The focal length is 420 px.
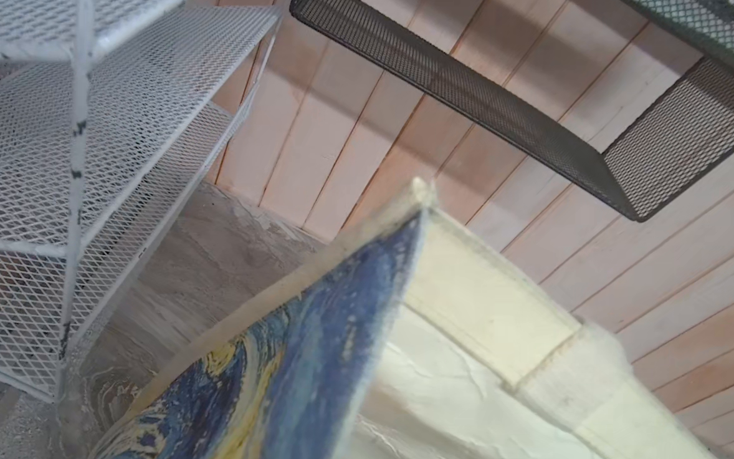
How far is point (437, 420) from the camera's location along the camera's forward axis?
0.186 meters

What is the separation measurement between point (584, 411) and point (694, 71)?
359mm

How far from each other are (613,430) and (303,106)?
426 millimetres

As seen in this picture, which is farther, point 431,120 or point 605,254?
point 605,254

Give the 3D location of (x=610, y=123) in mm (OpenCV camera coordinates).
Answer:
(242, -97, 508)

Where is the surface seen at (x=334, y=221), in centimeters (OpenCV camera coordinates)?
(-5.0, -0.9, 58.8)

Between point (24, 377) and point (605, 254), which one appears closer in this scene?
point (24, 377)

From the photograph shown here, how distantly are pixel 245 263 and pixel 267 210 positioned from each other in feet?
0.392

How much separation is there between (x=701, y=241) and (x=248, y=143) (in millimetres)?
551

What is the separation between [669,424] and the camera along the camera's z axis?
18.5cm

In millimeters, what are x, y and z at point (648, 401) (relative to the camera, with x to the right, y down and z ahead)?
(107, 64, 180)

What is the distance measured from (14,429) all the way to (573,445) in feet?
1.167

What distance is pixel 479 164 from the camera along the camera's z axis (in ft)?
1.765

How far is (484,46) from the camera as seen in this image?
471 millimetres

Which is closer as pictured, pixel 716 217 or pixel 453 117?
pixel 453 117

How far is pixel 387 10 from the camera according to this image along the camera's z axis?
0.453m

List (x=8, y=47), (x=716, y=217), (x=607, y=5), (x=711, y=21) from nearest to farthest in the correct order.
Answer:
1. (x=8, y=47)
2. (x=711, y=21)
3. (x=607, y=5)
4. (x=716, y=217)

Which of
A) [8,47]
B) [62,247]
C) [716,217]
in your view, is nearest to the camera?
[8,47]

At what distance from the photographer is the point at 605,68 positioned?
1.579 ft

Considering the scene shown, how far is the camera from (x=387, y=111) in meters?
0.507

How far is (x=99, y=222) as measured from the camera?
131 mm

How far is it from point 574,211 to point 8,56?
57.6 cm

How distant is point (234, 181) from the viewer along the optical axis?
559 mm
